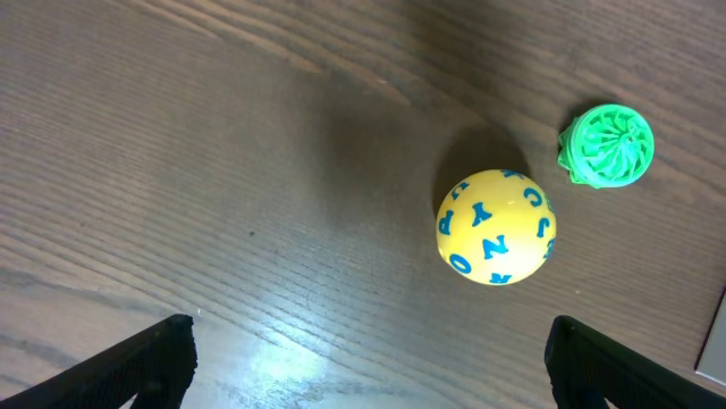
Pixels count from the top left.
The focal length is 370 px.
Viewing this photo on a small screen that starts at the top and scrolls down, which of the round green spoked toy or the yellow ball comes into view first?
a: the round green spoked toy
b: the yellow ball
a

For the round green spoked toy to have a larger x coordinate than the yellow ball, which way must the x-axis increase across the image: right or left?
a: right
b: left
a

Sweeping upward from the bottom border of the picture, would the round green spoked toy be reached after the yellow ball?
a: yes
b: no
a

Should the camera pan right to bring the round green spoked toy to the centre of the shot?
a: yes
b: no
a

Which direction, right or left, would a camera pan that heads away from the yellow ball?
a: left
b: right
a

